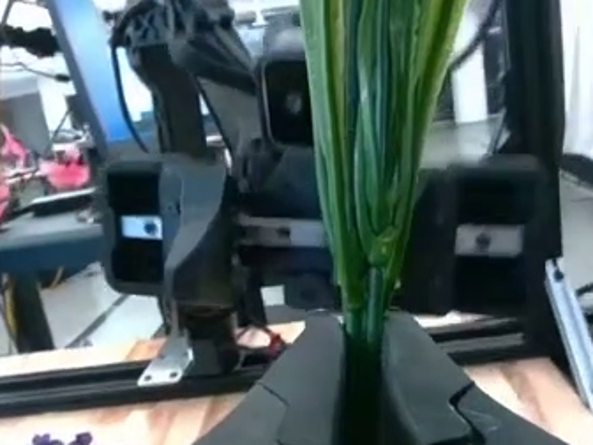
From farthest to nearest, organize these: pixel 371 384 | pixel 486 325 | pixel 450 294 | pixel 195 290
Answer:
pixel 486 325 > pixel 450 294 > pixel 195 290 > pixel 371 384

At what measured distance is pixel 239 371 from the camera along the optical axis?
25.13 inches

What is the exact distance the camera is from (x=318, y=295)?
0.25m

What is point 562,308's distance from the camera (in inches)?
21.85

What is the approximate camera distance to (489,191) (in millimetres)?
220

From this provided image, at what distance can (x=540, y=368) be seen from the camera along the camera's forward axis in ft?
1.90

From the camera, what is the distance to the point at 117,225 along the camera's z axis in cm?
25.5

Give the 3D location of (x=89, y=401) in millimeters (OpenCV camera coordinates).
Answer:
(-235, 203, 641)

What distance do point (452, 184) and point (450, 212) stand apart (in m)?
0.01

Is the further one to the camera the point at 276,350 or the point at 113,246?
the point at 276,350

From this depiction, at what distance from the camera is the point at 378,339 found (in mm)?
92

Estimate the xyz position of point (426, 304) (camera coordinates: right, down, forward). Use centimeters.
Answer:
(5.0, 3.1, 21.8)

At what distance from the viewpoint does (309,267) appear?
0.24 m

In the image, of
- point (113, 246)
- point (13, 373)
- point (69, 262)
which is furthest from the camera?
point (69, 262)

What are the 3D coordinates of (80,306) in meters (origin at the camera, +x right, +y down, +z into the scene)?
(-1.347, 0.523, 3.541)

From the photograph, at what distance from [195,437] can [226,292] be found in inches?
15.05

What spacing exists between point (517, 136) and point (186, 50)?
327 mm

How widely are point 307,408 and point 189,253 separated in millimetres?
118

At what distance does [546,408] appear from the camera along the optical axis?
512 millimetres

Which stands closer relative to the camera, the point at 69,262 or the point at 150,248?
the point at 150,248

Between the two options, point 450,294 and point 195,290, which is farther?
point 450,294

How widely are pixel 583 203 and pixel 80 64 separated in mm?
4433

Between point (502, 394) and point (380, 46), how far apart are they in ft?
1.72
